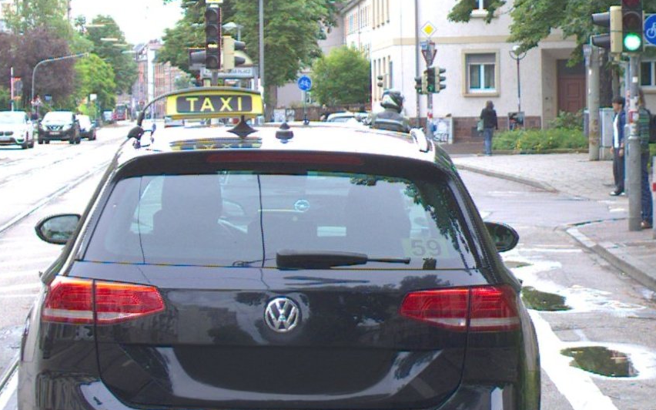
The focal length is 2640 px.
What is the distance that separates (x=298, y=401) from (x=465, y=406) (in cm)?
52

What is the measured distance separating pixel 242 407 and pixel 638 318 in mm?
12826

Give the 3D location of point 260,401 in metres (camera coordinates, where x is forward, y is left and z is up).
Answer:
(8.17, 0.21, -0.60)

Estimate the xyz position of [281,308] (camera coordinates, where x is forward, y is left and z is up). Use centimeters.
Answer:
(814, 14, -32)

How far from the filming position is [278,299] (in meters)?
8.04

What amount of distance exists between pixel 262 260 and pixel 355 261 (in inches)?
11.4

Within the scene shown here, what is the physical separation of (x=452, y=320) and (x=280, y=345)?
54cm

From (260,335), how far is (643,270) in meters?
18.8

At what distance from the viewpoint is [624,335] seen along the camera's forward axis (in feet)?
62.2

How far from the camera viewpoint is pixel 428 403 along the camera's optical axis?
26.6 ft

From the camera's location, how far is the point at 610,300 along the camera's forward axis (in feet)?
72.6

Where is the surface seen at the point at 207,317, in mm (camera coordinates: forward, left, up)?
(8120, 370, -341)

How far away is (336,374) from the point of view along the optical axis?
8.14m

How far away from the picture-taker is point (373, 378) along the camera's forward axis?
26.6 feet

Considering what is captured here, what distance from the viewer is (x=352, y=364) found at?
26.4 feet

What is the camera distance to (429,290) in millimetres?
8130

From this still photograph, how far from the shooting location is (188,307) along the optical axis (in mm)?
8170
